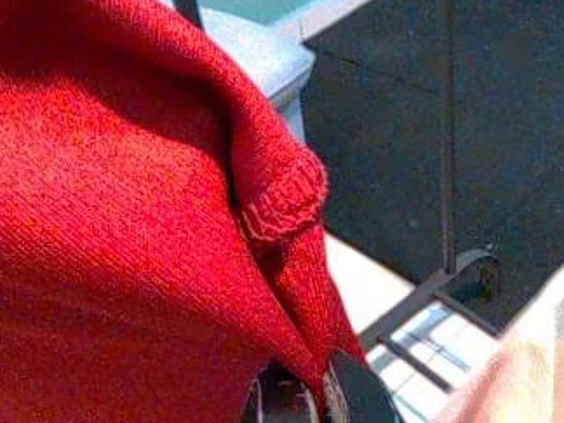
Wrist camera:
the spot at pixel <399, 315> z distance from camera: 95.1 cm
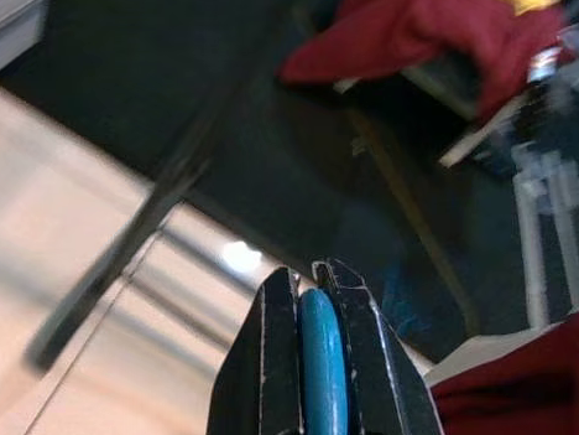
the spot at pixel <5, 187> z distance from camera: 81.6 cm
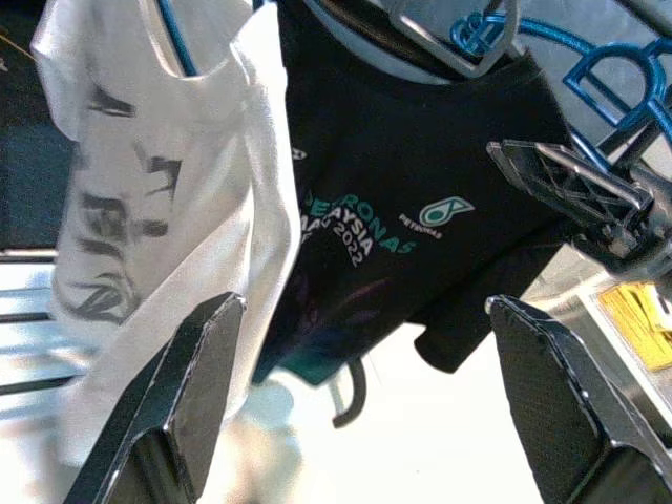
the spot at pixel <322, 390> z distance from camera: 88.8 cm
